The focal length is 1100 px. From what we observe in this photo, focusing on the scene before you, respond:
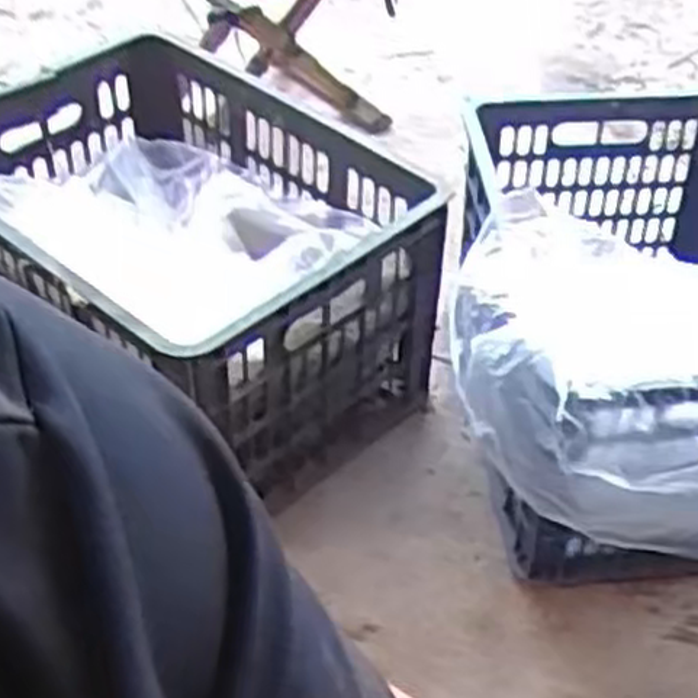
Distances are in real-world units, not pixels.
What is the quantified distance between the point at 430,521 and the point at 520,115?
47.9 cm

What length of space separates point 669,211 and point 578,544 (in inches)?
18.82

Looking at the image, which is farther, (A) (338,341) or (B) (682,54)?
(B) (682,54)

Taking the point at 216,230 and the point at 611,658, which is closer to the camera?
the point at 611,658

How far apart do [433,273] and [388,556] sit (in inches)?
11.62

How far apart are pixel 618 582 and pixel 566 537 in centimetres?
8.1

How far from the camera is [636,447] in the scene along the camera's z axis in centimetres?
92.5

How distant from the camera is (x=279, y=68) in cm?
180.1

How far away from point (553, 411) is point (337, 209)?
44.0 cm

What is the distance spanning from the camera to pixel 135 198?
1.281 meters

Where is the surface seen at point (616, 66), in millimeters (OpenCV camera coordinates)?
(451, -478, 1856)

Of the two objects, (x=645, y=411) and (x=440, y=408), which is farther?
(x=440, y=408)

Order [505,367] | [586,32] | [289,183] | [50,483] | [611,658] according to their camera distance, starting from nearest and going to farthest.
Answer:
1. [50,483]
2. [505,367]
3. [611,658]
4. [289,183]
5. [586,32]

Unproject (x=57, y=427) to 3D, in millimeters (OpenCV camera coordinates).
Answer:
(-61, 17, 234)

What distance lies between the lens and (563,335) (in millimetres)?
1109

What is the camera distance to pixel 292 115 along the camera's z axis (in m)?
1.254

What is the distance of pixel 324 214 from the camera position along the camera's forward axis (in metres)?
1.225

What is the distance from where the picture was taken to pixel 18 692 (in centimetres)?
22.8

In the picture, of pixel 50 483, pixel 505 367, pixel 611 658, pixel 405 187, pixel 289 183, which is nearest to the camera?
pixel 50 483

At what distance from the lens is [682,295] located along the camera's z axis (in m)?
1.017

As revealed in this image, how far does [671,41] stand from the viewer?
188.0 centimetres

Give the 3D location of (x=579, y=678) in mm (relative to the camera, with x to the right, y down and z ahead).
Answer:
(215, 307, 1005)

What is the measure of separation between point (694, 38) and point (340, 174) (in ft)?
3.196
